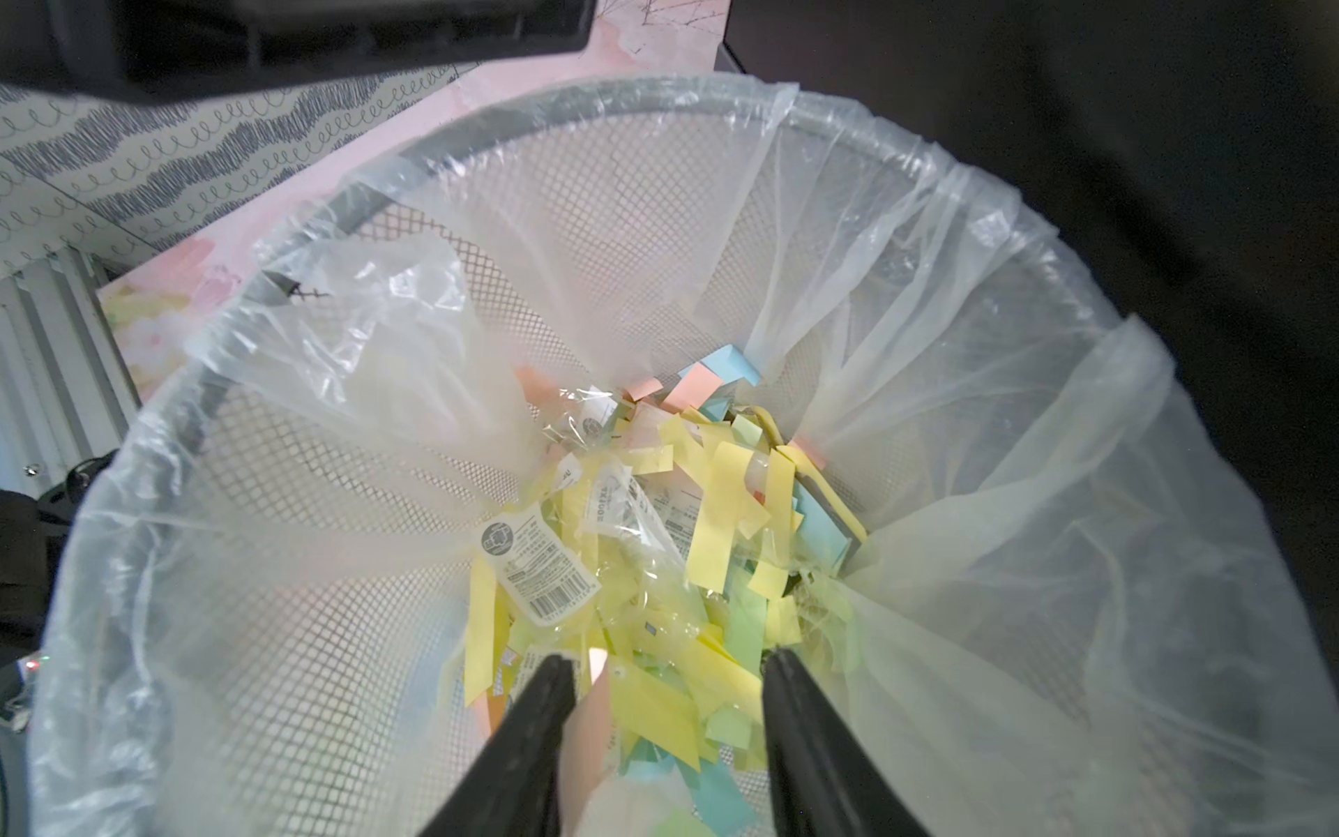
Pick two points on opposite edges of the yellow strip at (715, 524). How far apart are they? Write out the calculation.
Real span: about 7.0 cm
Edge pixels: (703, 586), (732, 443)
Span in pixels = sqrt((732 - 703)^2 + (586 - 443)^2) = 146 px
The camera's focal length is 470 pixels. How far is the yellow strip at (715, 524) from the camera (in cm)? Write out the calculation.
Distance = focal length * real span / span in pixels = 470 * 7.0 / 146 = 22.5 cm
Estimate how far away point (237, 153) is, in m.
0.46
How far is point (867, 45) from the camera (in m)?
0.15
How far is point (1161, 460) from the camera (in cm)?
10.0
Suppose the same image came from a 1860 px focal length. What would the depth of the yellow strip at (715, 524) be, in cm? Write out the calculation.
Distance = focal length * real span / span in pixels = 1860 * 7.0 / 146 = 89.2 cm
